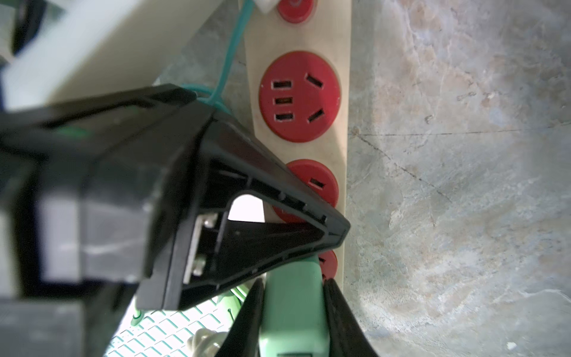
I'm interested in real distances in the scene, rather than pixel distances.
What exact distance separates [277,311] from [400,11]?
0.14 m

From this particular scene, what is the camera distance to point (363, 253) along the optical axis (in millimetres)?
154

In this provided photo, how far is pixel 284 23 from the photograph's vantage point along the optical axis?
0.09 meters

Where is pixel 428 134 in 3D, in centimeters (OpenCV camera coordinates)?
(8.3, -2.4, 12.2)

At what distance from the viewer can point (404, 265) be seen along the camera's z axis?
6.08 inches

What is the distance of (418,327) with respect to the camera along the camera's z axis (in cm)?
17.4

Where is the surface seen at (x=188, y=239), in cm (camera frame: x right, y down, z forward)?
(-3.2, 1.8, 6.2)

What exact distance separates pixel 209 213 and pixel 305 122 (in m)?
0.06

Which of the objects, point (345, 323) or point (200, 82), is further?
point (200, 82)

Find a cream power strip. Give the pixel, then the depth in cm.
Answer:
(339, 92), 9.1 cm

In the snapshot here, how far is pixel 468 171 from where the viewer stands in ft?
0.42

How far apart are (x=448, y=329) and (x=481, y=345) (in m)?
0.04

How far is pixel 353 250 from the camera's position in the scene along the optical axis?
0.505 feet

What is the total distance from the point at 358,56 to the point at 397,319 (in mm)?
196

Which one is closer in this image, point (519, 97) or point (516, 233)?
point (519, 97)

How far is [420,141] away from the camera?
0.12 metres

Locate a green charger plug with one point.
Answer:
[290, 308]

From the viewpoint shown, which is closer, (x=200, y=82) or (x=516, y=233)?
(x=200, y=82)

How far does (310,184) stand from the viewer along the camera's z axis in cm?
10.3
